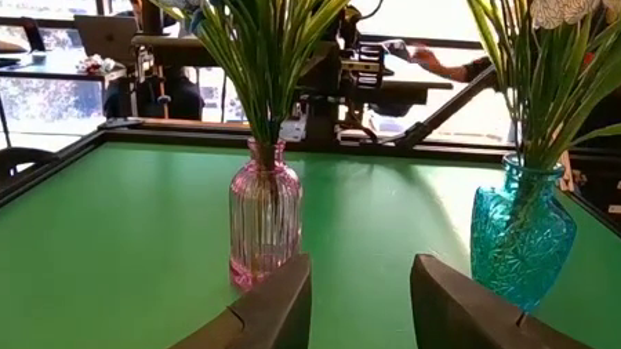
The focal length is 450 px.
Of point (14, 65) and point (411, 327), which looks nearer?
point (411, 327)

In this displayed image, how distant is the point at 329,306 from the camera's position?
368 mm

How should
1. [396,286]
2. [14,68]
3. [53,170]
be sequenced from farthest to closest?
1. [14,68]
2. [53,170]
3. [396,286]

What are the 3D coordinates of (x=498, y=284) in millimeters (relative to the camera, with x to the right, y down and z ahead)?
(153, 90, 355)

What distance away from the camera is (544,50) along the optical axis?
11.40 inches

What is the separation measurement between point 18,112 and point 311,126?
9.491ft

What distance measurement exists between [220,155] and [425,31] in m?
2.184

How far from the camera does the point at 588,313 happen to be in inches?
14.76

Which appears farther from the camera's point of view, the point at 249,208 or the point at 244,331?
the point at 249,208

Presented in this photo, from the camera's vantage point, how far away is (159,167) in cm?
64.5

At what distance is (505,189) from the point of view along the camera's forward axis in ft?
1.150

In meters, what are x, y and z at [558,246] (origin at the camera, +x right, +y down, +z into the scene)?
(0.189, 0.055, 0.331)

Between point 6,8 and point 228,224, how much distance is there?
10.241 ft

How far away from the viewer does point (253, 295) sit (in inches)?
3.12

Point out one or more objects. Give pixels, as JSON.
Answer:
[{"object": "blue cut-glass vase", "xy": [522, 233]}, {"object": "pink ribbed glass vase", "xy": [261, 224]}]

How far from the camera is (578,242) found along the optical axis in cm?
50.1

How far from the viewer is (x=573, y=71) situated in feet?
0.958

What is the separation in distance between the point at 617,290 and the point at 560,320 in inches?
3.73
